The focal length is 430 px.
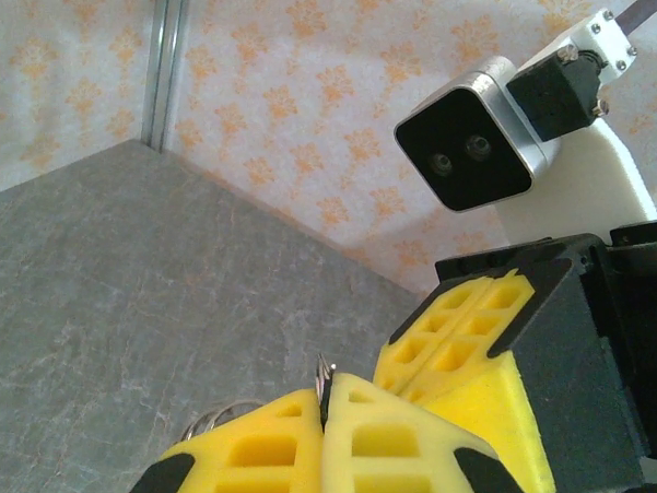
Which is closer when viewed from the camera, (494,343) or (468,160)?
(494,343)

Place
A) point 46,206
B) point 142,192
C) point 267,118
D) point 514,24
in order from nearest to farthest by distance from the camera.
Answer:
point 514,24, point 46,206, point 142,192, point 267,118

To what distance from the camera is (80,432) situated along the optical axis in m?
0.361

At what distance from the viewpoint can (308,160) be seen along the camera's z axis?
67.4cm

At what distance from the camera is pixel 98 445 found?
359 millimetres

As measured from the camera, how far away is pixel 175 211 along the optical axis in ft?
2.018

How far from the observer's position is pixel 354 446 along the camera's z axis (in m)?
0.067

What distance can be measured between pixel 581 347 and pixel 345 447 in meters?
0.076

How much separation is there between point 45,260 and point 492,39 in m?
0.578

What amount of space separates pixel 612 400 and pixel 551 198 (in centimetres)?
7.1

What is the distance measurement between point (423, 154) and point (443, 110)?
2.0cm

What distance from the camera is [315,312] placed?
1.852 feet

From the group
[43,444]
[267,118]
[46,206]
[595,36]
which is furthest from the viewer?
[267,118]

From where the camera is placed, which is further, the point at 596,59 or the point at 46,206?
the point at 46,206

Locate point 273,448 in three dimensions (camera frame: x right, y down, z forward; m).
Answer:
(-0.009, 0.033, 0.070)

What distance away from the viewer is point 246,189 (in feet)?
2.441

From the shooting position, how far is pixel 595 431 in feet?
0.345

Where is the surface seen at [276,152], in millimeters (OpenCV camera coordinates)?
(-84, -151, 687)

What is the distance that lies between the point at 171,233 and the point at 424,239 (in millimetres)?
374

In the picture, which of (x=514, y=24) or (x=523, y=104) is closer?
(x=523, y=104)

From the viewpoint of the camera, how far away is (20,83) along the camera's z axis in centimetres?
48.1

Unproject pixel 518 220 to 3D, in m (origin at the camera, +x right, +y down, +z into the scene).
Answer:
(0.073, -0.010, 0.166)

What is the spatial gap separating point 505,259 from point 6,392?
0.417 m
